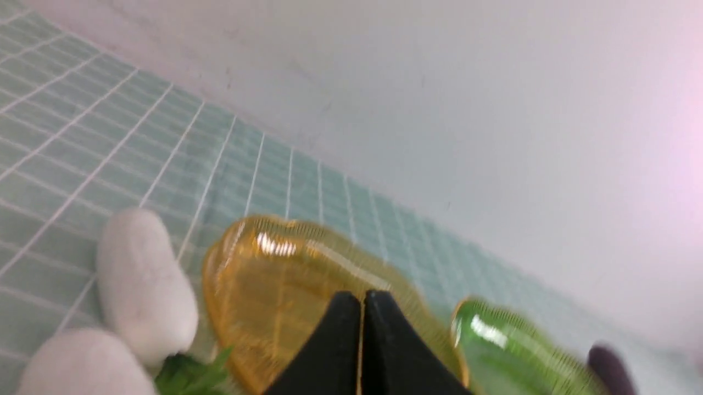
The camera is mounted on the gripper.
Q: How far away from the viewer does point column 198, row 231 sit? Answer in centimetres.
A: Around 41.2 cm.
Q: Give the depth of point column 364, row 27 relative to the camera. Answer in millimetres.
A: Around 578 mm.
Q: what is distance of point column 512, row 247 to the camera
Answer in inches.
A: It's about 29.3 in away.
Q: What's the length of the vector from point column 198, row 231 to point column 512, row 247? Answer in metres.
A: 0.496 m or so.
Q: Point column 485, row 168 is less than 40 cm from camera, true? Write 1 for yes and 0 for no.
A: 0
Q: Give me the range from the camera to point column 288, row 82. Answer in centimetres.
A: 60.8 cm.
